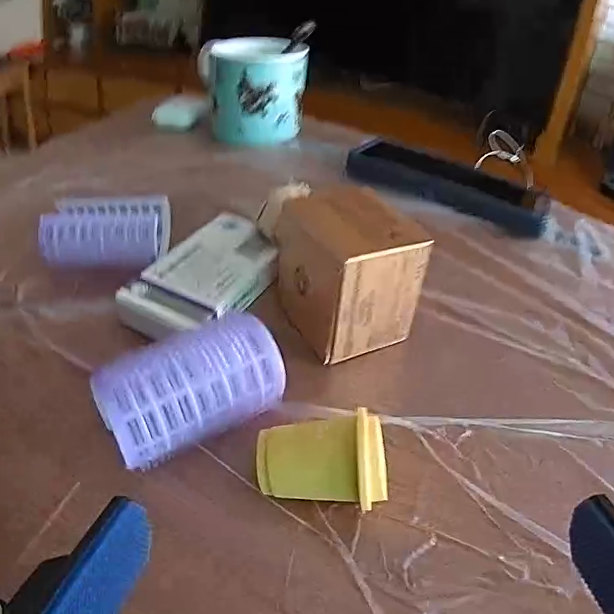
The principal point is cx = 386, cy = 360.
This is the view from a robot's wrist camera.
What is the position of the whole purple roller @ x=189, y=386 expressed in the camera frame? Axes: x right, y down, z forward. Answer in cm. Answer: -6.1, 0.9, 17.6
Give the position of the yellow cup in the camera frame (x right, y down, z forward), in cm. Answer: -1.2, 3.2, 16.8
how far is the teal mug from the camera along each axis (x right, y down, z forward)? give three numbers in cm. Answer: -8.5, -22.1, 35.7
